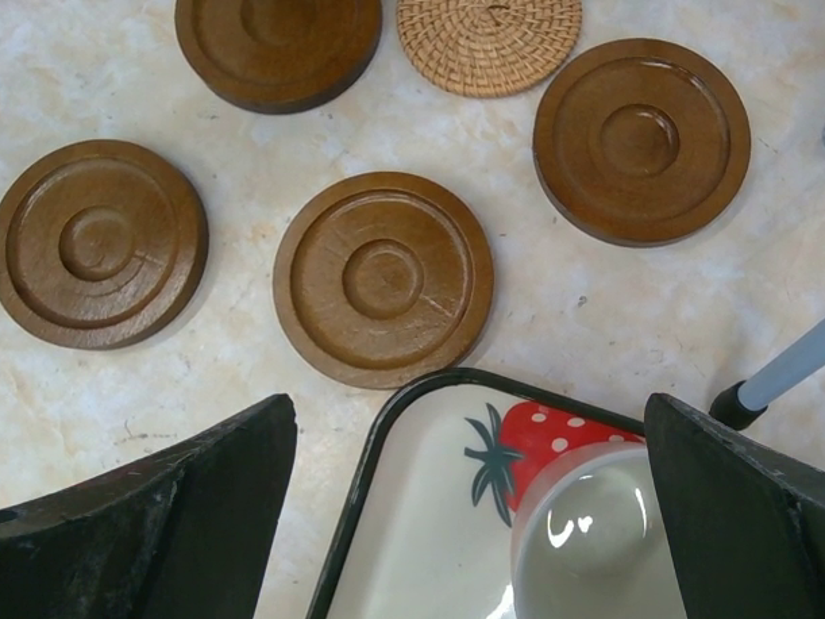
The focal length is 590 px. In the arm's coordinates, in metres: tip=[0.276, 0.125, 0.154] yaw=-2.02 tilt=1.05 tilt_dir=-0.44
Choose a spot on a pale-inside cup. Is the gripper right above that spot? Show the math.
Pale-inside cup: at (593, 573)
Going straight down, the gripper lands at: (476, 421)
Error right in the image ≈ 0.056 m
Error up in the image ≈ -0.070 m
Image right, in the arm's axes = (cos(yaw), sin(yaw)) = (cos(-2.02), sin(-2.02)) = (-0.434, -0.901)
Image up, in the arm's axes = (-sin(yaw), cos(yaw)) = (0.901, -0.434)
Move = error right × image right + error up × image up = 0.056 × (-0.434, -0.901) + (-0.070) × (0.901, -0.434) = (-0.087, -0.020) m
New position = tip + move = (0.276, 0.125) + (-0.087, -0.020) = (0.189, 0.105) m
Distance to move = √((-0.087)² + (-0.020)²) = 0.089 m
Lined up (within 0.02 m)? 0.089 ≥ 0.02, so no
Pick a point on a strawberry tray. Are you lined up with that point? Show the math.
Strawberry tray: at (470, 429)
Going straight down, the gripper lands at: (476, 421)
Error right in the image ≈ -0.003 m
Error up in the image ≈ -0.004 m
Image right, in the arm's axes = (cos(yaw), sin(yaw)) = (cos(-2.02), sin(-2.02)) = (-0.434, -0.901)
Image up, in the arm's axes = (-sin(yaw), cos(yaw)) = (0.901, -0.434)
Move = error right × image right + error up × image up = -0.003 × (-0.434, -0.901) + (-0.004) × (0.901, -0.434) = (-0.002, 0.004) m
New position = tip + move = (0.276, 0.125) + (-0.002, 0.004) = (0.274, 0.129) m
Distance to move = √((-0.002)² + 0.004²) = 0.004 m
Lined up (within 0.02 m)? 0.004 < 0.02, so yes
